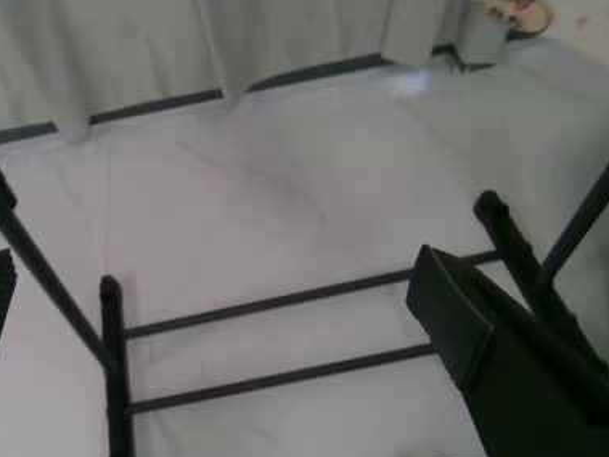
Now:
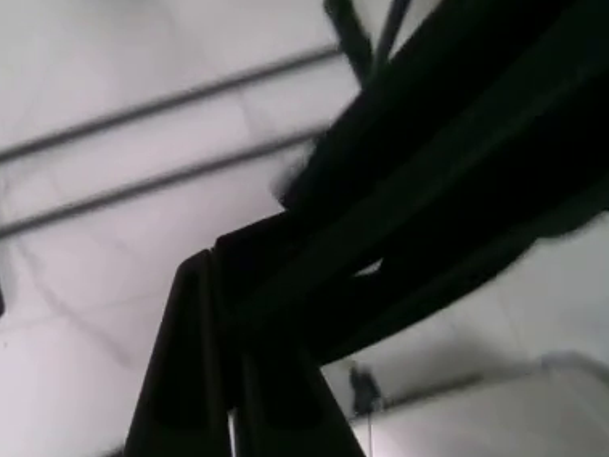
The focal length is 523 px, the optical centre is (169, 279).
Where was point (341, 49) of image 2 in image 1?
[497, 254]
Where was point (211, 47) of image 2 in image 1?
[360, 242]
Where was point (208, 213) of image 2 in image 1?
[365, 409]
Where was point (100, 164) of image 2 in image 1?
[247, 347]
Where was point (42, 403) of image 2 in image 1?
out of view
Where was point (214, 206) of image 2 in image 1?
[367, 404]
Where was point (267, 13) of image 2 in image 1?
[417, 214]
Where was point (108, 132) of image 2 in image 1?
[256, 315]
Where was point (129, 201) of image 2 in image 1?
[275, 389]
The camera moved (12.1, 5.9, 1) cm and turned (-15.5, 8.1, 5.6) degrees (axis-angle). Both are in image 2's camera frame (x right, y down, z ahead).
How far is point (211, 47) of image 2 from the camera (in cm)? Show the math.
Match in image 1: (360, 242)
Lens distortion: small
Corrected for the turn = (360, 242) rotated by (15.5, -8.1, -5.6) degrees = (277, 82)
Shift in x = 277 − 211 = 66 px
Pixels from centre = 277 − 169 = 108 px
Depth = (focal length × move right − pixels from centre × move ahead) / shift = (523 × 12.1 − 108 × 1) / 66 = (6328.3 − 108) / 66 = 6220.3 / 66 = 94.2 cm
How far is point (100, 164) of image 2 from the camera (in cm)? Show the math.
Match in image 1: (247, 347)
Lens distortion: small
Corrected for the turn = (247, 347) rotated by (15.5, -8.1, -5.6) degrees = (172, 200)
Shift in x = 172 − 100 = 72 px
Pixels from centre = 172 − 169 = 3 px
Depth = (focal length × move right − pixels from centre × move ahead) / shift = (523 × 12.1 − 3 × 1) / 72 = (6328.3 − 3) / 72 = 6325.3 / 72 = 87.9 cm
